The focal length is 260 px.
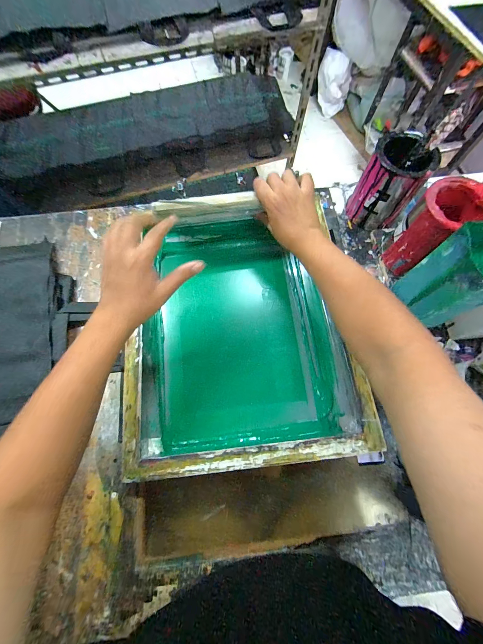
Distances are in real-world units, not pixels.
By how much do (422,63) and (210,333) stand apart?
1.598m

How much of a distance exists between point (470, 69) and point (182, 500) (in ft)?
5.780

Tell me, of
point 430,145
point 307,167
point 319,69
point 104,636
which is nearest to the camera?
point 104,636

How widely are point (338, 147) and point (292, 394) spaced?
2.259m

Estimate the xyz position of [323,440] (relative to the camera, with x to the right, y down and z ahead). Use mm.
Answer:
(126, 183, 396)

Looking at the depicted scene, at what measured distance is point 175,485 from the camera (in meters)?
0.425

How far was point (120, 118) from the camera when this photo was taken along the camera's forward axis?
1218 mm

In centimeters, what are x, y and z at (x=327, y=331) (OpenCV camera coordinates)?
(16.2, 1.7, 48.7)

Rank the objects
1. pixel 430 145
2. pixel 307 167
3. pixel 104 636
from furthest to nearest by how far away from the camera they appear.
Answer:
pixel 307 167
pixel 430 145
pixel 104 636

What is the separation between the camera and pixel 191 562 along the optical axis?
38.5 cm

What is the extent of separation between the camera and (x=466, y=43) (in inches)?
38.08

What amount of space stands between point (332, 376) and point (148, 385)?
33.0 centimetres

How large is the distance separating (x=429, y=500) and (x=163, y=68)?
9.707 ft

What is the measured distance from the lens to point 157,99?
50.73 inches

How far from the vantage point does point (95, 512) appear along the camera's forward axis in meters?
0.403

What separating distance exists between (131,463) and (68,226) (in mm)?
540

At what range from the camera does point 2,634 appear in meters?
0.208

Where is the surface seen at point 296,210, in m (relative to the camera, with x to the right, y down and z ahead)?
(0.087, -0.177, 0.408)

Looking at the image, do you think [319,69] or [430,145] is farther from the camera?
[319,69]

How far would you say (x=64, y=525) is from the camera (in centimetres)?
39.7

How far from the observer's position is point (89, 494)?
0.410 metres

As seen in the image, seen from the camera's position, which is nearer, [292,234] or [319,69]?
[292,234]

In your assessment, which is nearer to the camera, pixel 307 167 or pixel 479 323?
pixel 479 323
